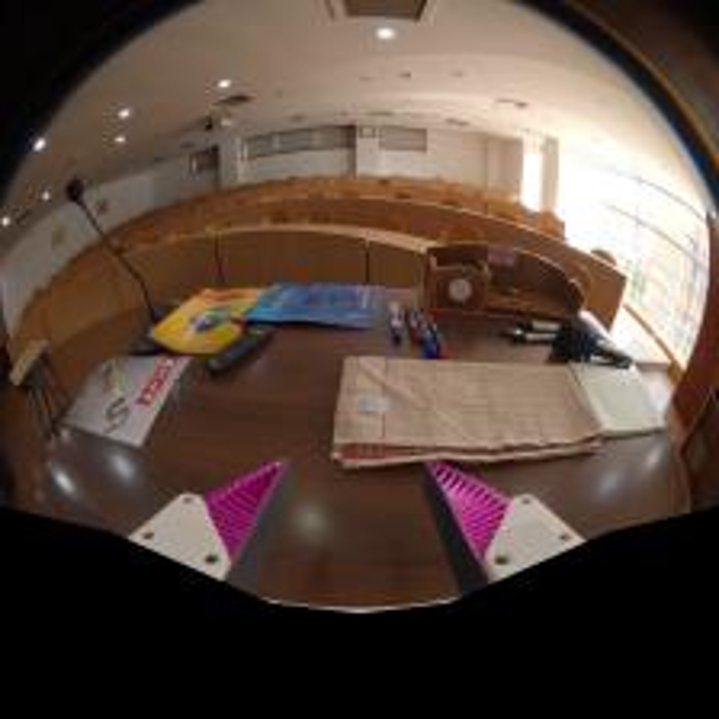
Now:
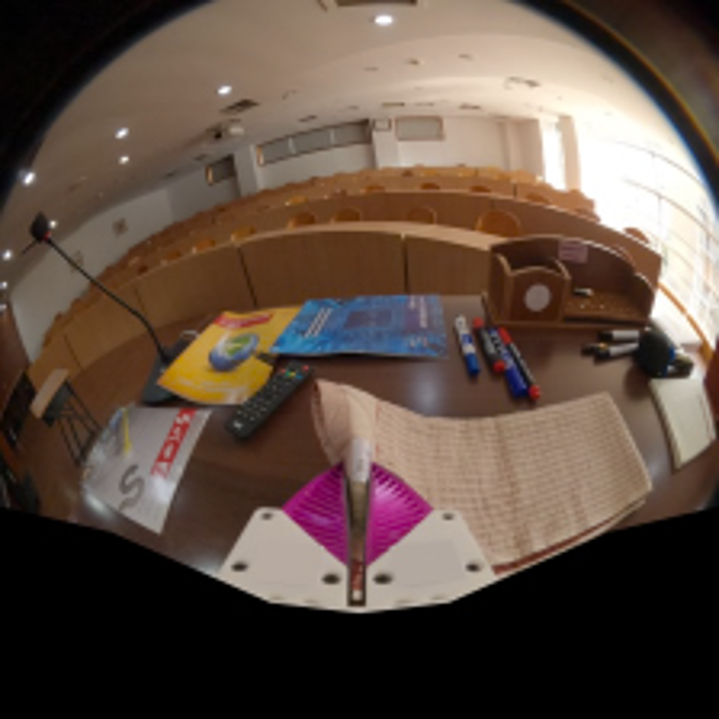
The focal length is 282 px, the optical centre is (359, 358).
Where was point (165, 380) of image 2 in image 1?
[154, 334]
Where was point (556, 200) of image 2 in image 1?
[525, 219]
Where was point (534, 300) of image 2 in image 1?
[457, 291]
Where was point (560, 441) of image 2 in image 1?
[458, 386]
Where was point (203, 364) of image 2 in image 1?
[186, 325]
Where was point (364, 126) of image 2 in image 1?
[349, 131]
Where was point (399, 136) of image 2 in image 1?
[382, 144]
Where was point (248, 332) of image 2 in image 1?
[224, 304]
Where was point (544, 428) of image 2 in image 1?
[446, 377]
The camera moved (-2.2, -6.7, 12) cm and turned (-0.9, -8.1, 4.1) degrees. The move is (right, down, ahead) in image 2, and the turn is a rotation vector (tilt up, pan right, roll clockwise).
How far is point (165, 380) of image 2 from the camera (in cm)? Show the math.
Match in image 1: (154, 334)
Lens distortion: too large to triangulate
Depth by eye ≈ 38.6 cm
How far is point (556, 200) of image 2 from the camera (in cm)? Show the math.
Match in image 1: (525, 219)
Lens distortion: too large to triangulate
Depth by eye ≈ 248.5 cm
